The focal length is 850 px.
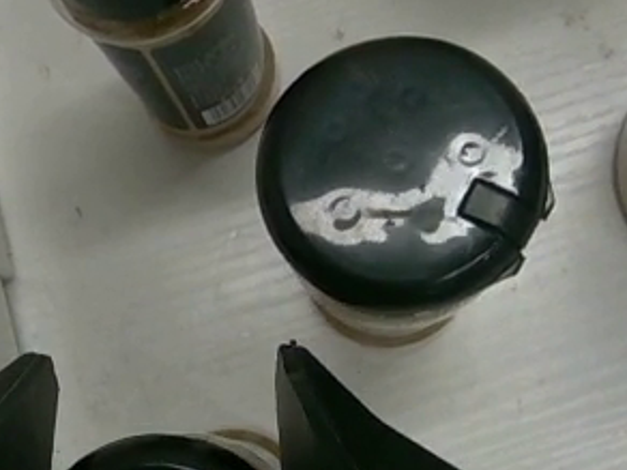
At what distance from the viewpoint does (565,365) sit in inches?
8.55

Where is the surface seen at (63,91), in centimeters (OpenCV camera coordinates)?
(-7.3, -4.2, 24.1)

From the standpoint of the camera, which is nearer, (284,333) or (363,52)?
(363,52)

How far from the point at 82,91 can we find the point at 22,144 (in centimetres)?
2.4

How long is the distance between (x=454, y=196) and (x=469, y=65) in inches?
0.79

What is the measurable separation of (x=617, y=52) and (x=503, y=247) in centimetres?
13.5

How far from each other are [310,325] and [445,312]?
96mm

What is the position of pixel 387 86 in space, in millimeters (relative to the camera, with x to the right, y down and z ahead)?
(10, -21, 125)

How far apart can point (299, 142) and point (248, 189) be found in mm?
108

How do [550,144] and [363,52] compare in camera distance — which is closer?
[363,52]

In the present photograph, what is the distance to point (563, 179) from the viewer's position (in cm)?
22.7

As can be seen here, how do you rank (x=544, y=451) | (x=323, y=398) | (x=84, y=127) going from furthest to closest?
(x=84, y=127), (x=544, y=451), (x=323, y=398)

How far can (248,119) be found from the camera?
0.23m

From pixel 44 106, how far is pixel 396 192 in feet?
0.50

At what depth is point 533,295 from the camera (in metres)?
0.22

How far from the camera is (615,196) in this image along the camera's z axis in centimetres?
22.5

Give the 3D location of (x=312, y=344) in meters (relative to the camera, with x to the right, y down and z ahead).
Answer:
(-0.001, 0.029, 0.222)

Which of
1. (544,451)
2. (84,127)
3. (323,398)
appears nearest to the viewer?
(323,398)

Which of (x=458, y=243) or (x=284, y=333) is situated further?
(x=284, y=333)

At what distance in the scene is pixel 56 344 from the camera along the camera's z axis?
0.741 ft

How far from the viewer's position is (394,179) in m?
0.12

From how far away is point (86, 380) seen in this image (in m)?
0.22

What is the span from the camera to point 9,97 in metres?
0.24
